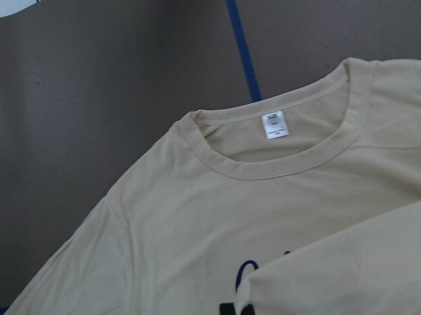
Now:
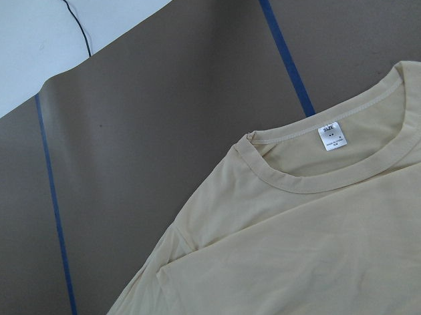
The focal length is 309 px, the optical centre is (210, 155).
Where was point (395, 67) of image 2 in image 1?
[342, 63]
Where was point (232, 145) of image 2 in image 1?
[175, 122]
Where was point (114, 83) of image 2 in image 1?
[57, 37]
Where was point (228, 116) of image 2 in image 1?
[175, 91]
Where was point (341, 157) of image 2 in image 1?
[281, 146]
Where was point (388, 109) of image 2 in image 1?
[331, 104]
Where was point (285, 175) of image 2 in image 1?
[225, 159]
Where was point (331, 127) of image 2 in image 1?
[274, 116]
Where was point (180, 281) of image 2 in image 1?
[108, 256]
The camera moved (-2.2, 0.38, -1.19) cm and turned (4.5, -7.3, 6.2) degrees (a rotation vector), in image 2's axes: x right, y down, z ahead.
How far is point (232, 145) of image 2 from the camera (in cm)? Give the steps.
Match in image 1: (175, 122)
Lens distortion: small
With the camera's turn undone = (175, 122) rotated by (-4.5, 7.3, -6.2) degrees = (213, 148)
Disparity in x = 213 - 232 = -19 px
Pixels from centre = 213 - 210 = 3 px
Depth = (focal length * move right - pixels from centre * move ahead) / disparity = (309 * (-2.2) - 3 * (-1.19)) / (-19) = (-679.8 - (-3.57)) / (-19) = -676.23 / (-19) = 35.6 cm
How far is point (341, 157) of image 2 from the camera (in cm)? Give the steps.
Match in image 1: (281, 146)
Lens distortion: small
With the camera's turn undone = (281, 146) rotated by (-4.5, 7.3, -6.2) degrees = (324, 160)
Disparity in x = 324 - 341 = -17 px
Pixels from centre = 324 - 210 = 114 px
Depth = (focal length * move right - pixels from centre * move ahead) / disparity = (309 * (-2.2) - 114 * (-1.19)) / (-17) = (-679.8 - (-135.66)) / (-17) = -544.14 / (-17) = 32.0 cm
